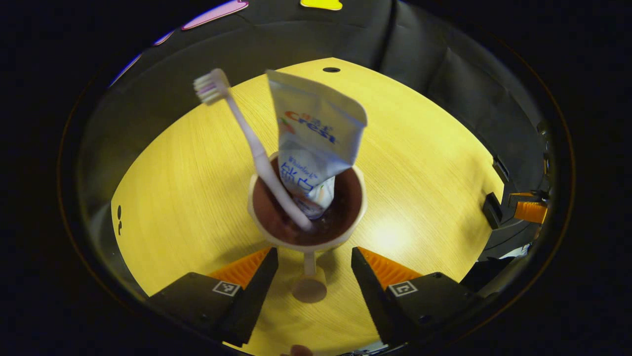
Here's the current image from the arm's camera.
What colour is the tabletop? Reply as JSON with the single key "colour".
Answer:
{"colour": "yellow"}
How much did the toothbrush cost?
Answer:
I can't tell what the toothbrush cost from this photo.
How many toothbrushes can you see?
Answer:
Just one
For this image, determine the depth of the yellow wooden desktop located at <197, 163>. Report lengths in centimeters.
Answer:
23.2 centimeters
